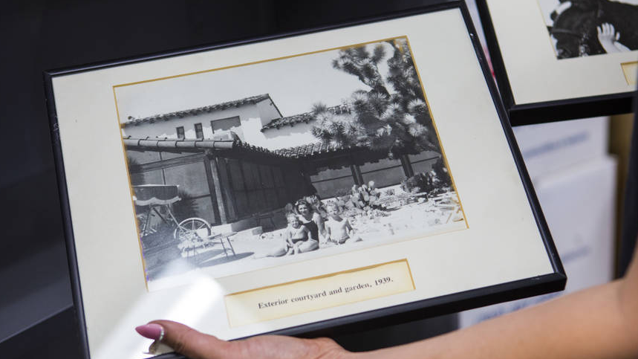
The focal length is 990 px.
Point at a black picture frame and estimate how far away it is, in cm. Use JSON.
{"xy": [321, 325], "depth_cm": 71.3}
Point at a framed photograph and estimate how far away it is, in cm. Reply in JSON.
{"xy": [292, 189], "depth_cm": 76.8}
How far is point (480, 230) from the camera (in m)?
0.747
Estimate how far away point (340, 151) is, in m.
0.781
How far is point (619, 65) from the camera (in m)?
0.833
